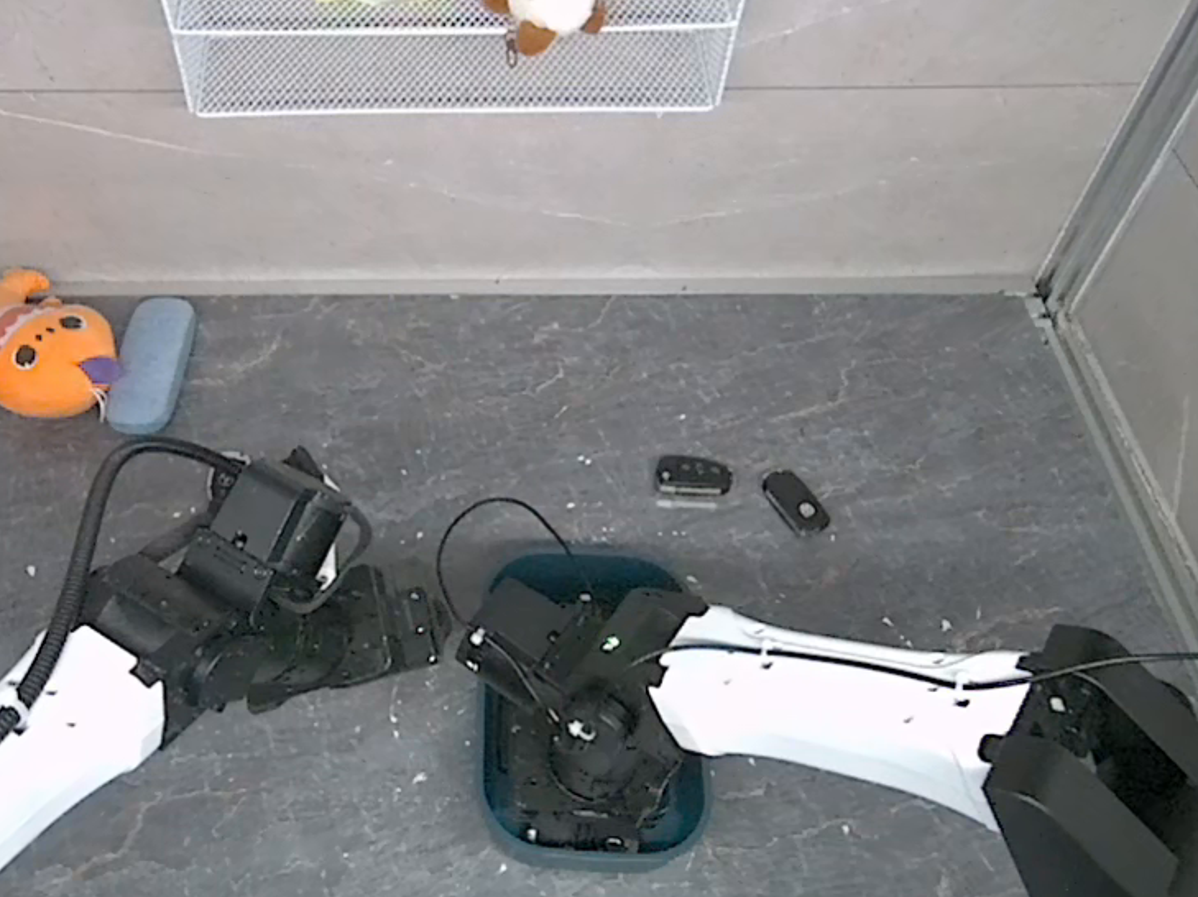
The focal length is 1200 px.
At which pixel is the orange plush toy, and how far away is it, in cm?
(33, 352), 107.1 cm
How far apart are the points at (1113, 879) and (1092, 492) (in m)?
0.720
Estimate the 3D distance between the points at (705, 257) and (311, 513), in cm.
73.4
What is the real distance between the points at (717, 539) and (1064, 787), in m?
0.581
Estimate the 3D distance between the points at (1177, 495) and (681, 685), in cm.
76.4
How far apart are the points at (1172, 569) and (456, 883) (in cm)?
71.3
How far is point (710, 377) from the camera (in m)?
1.162
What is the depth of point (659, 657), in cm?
61.8
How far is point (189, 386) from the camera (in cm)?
115.0
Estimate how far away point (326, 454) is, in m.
1.102
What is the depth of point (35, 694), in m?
0.515
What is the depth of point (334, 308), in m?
1.219
